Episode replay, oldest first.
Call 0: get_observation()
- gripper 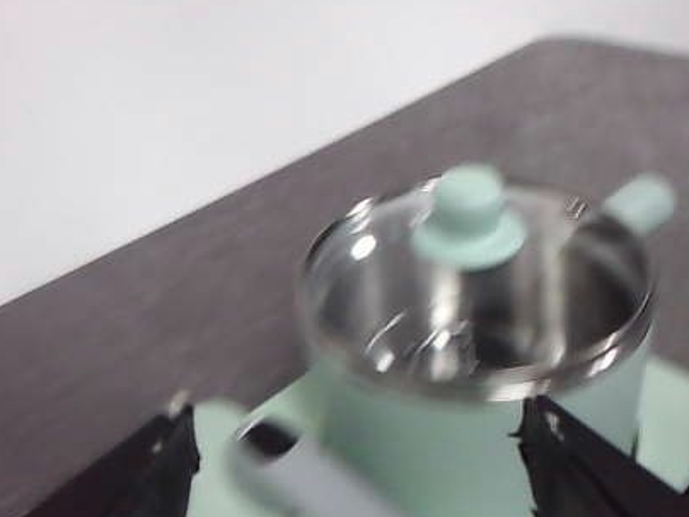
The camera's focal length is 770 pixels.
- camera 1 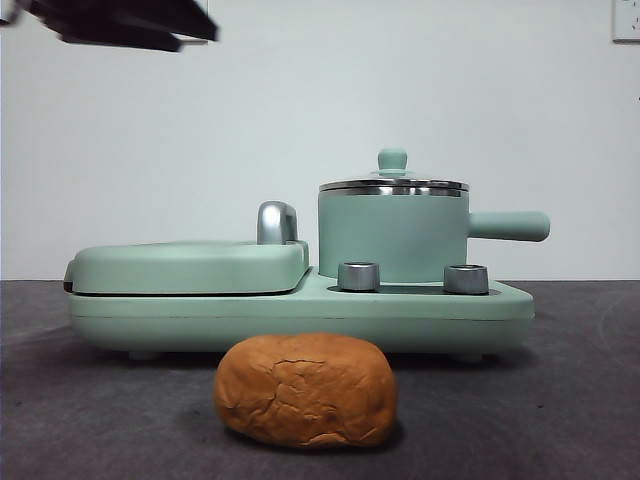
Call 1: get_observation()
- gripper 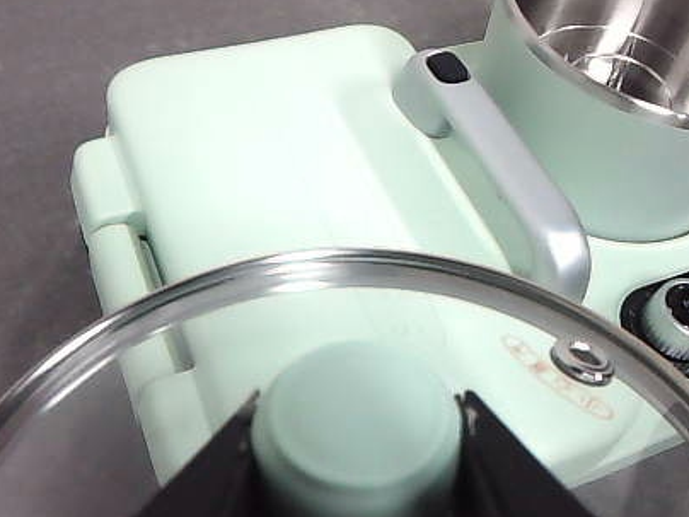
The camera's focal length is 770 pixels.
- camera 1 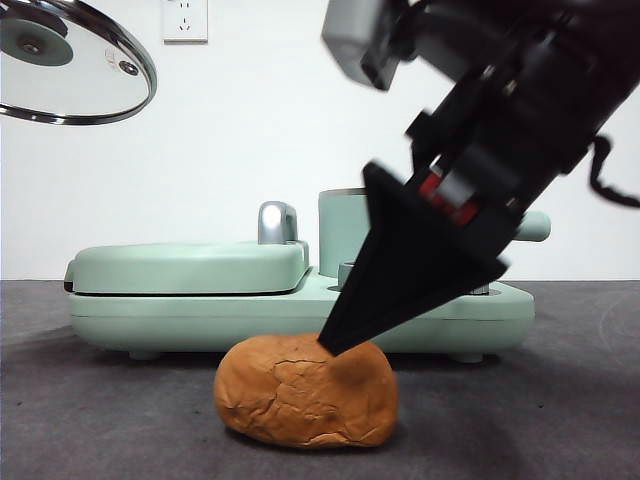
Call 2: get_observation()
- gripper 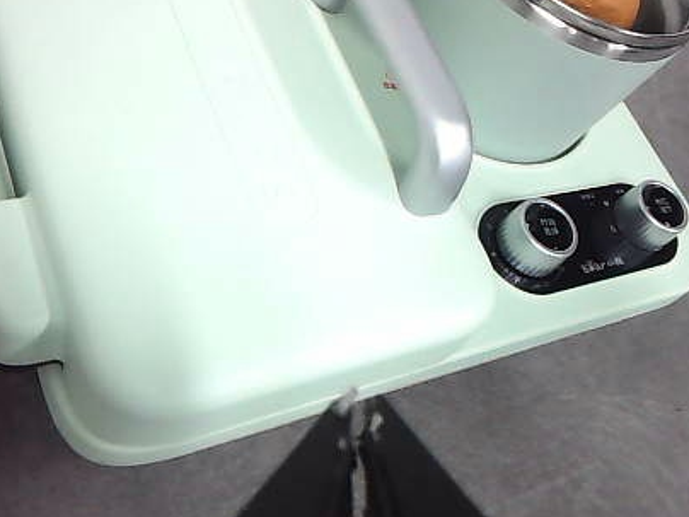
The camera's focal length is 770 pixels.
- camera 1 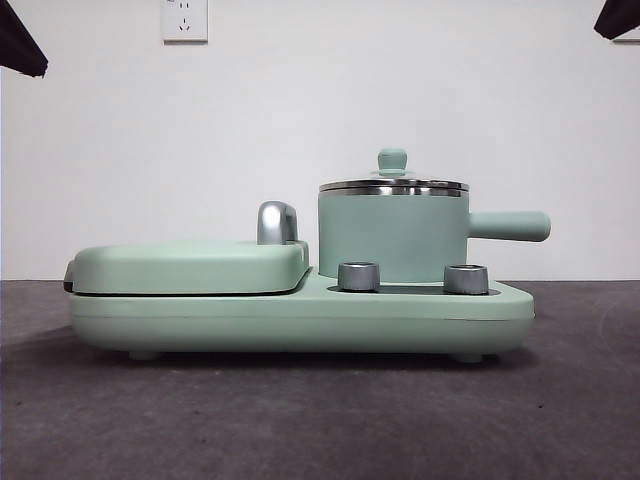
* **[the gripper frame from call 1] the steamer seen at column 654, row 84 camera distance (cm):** 44.0
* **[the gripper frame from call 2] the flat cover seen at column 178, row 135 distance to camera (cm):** 28.6
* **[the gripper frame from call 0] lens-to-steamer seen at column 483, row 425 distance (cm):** 29.6
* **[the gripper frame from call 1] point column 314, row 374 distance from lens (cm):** 11.3
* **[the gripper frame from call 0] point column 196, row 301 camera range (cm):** 61.7
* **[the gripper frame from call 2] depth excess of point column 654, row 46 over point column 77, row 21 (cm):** 4.9
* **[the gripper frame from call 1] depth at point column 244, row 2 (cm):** 56.3
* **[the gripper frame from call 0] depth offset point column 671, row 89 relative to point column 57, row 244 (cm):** 18.0
